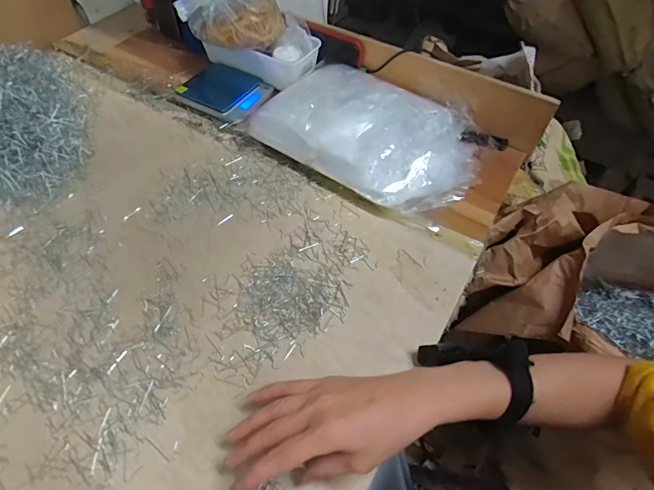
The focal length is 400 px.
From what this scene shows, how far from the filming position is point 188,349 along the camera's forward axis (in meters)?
0.401

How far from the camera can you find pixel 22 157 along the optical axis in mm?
508

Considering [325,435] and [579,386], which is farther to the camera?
[579,386]

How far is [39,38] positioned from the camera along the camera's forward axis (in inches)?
27.03

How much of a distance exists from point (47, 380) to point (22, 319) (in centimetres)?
7.9

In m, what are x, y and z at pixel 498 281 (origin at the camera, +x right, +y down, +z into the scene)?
(0.233, 0.051, 0.551)

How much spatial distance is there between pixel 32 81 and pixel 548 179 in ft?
2.727

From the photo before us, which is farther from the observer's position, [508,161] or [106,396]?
[508,161]

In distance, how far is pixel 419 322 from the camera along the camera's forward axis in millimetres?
433

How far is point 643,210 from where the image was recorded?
1.901ft

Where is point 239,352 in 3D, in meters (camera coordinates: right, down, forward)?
(-0.088, 0.108, 0.403)

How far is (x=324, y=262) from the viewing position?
47.2 cm

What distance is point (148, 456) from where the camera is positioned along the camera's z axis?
0.344 m

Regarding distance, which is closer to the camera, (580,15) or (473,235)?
(473,235)

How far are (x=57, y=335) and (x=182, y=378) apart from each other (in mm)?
139

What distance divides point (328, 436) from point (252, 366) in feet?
0.443

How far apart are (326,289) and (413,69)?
364 millimetres

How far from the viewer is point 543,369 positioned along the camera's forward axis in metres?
0.365

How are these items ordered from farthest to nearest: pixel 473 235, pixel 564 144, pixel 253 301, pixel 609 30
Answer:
pixel 609 30
pixel 564 144
pixel 473 235
pixel 253 301

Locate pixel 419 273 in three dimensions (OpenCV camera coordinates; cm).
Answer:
(10.7, 3.3, 46.8)

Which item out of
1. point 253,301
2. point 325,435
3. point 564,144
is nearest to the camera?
point 325,435

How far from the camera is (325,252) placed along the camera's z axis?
48.0cm
